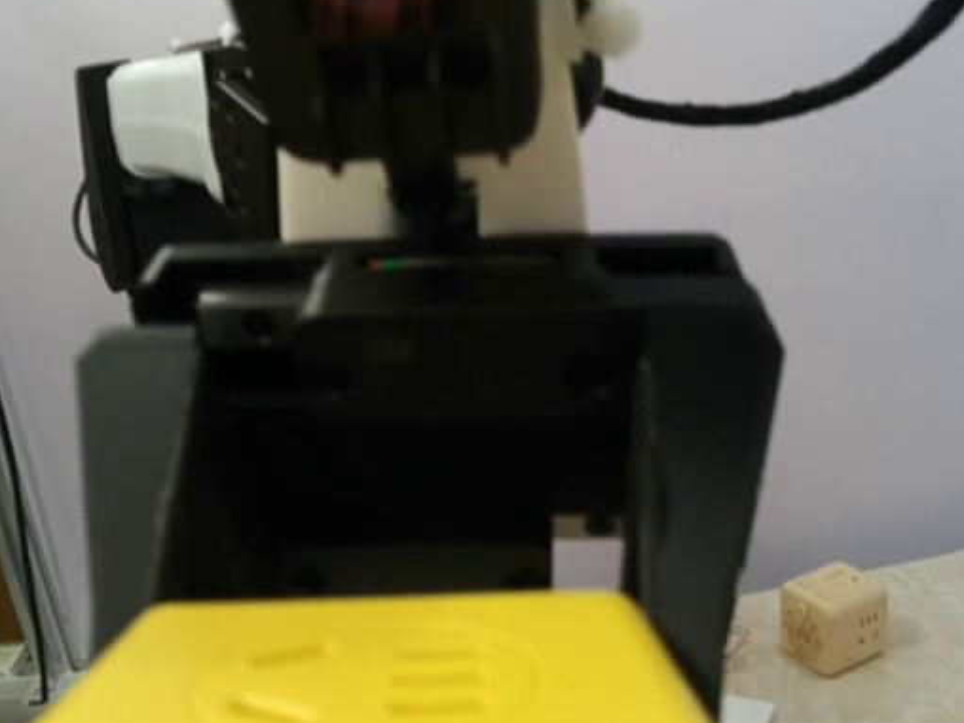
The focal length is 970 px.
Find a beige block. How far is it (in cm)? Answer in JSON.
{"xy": [834, 608], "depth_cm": 61.7}
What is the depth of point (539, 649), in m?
0.084
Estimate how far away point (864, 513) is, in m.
0.800
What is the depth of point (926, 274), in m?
0.745
